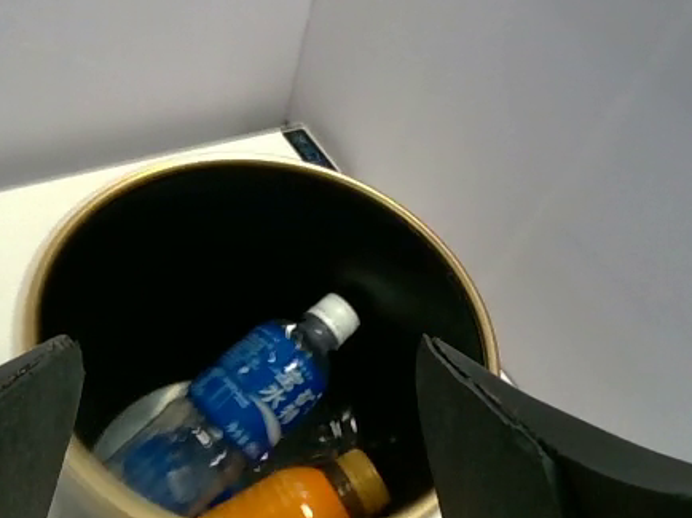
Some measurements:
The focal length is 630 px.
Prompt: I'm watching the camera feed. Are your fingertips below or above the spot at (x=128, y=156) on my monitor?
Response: below

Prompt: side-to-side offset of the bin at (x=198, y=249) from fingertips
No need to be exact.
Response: left: 4 cm

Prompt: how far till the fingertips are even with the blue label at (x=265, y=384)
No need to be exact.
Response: 10 cm

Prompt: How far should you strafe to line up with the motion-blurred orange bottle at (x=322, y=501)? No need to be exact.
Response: right: 4 cm

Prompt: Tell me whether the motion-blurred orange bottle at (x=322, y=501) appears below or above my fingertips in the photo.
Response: below

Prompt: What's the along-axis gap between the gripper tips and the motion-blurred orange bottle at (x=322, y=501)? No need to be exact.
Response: 6 cm

